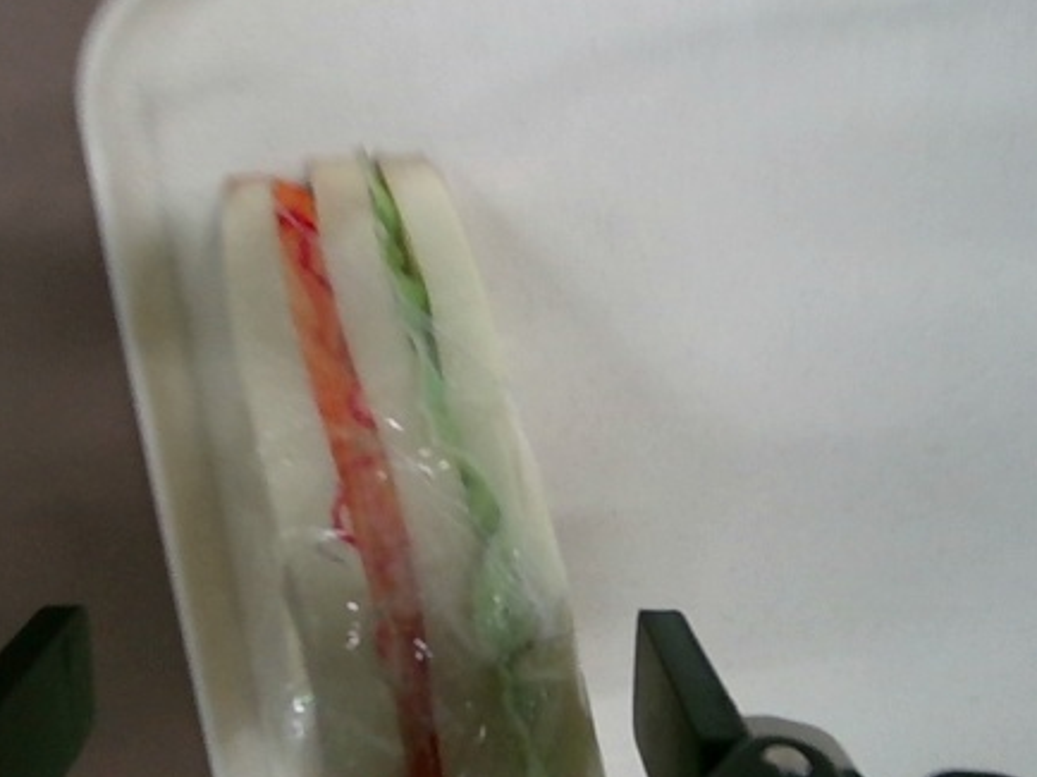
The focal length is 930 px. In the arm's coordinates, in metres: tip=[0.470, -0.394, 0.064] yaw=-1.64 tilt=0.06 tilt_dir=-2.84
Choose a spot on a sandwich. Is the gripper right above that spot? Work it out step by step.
Sandwich: pixel (397, 577)
Where the gripper would land: (370, 622)
Error right in the image: about 0.005 m
Error up in the image: about 0.015 m
Image right, in the arm's axes = (cos(yaw), sin(yaw)) = (cos(-1.64), sin(-1.64)) = (-0.069, -0.998)
Image up, in the arm's axes = (-sin(yaw), cos(yaw)) = (0.998, -0.069)
Move = error right * image right + error up * image up = 0.005 * (-0.069, -0.998) + 0.015 * (0.998, -0.069) = (0.015, -0.006) m
Goal = tip + move = (0.470, -0.394) + (0.015, -0.006) = (0.485, -0.400) m
Length of the move = sqrt(0.015^2 + (-0.006)^2) = 0.016 m
Lined up (within 0.02 m)? 0.016 < 0.02, so yes
